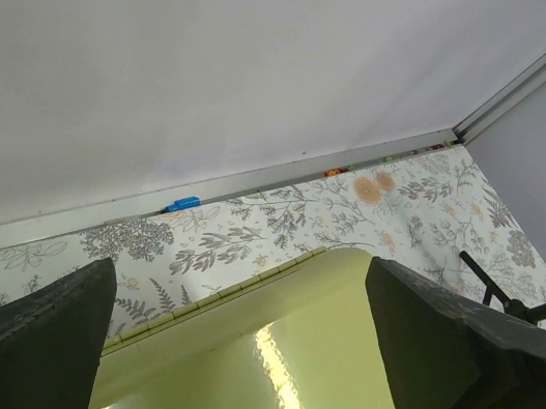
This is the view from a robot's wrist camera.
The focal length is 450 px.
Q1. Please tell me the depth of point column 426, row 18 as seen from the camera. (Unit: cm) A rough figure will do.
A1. About 39cm from the camera.

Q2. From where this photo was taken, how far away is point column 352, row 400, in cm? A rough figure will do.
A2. Close to 19cm.

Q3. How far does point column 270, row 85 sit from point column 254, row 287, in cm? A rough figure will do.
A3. Roughly 21cm in a straight line.

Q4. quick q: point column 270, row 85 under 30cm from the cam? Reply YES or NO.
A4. NO

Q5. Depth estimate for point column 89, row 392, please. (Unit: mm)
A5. Point column 89, row 392 sits about 120mm away.

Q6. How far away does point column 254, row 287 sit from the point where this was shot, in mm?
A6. It's about 206mm away.

